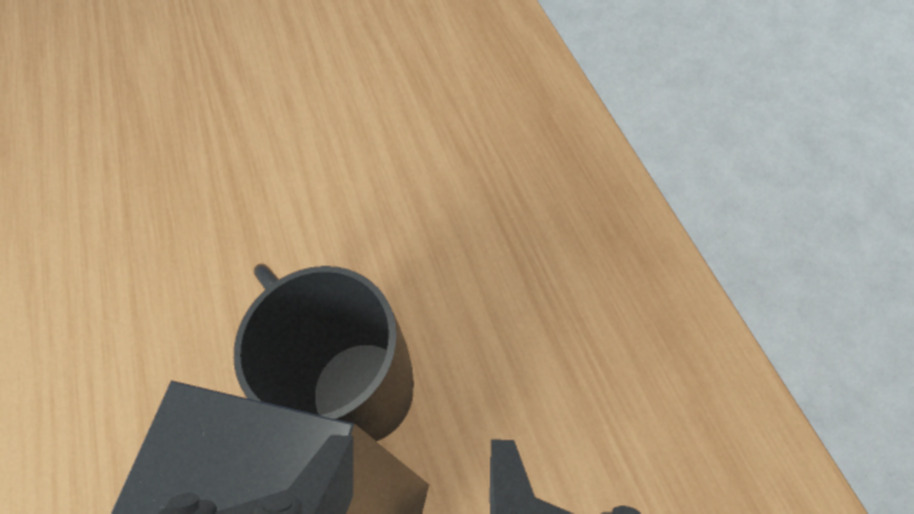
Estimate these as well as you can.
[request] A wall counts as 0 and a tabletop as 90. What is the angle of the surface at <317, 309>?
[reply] Roughly 2°
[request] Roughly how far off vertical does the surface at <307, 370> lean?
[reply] Roughly 7°
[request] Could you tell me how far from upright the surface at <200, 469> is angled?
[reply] Roughly 90°
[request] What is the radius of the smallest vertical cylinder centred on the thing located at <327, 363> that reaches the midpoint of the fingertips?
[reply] Roughly 11.9 cm
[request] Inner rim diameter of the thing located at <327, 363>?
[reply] Roughly 8.1 cm
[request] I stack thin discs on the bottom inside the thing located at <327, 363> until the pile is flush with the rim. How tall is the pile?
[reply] Roughly 11.2 cm
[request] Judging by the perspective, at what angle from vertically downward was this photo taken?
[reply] Roughly 27°
